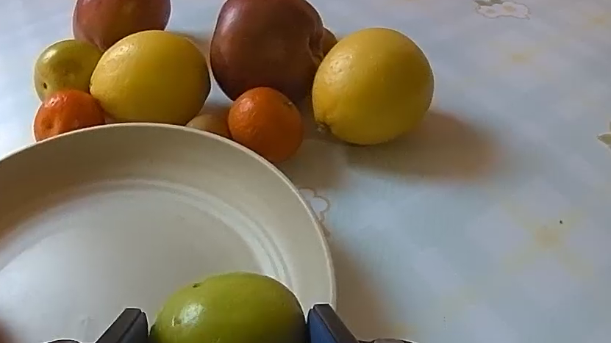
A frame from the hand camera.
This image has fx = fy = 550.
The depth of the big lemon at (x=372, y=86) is 242 mm.
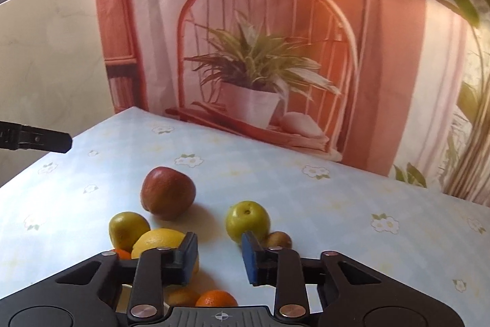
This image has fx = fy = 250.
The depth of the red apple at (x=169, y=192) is 272 mm.
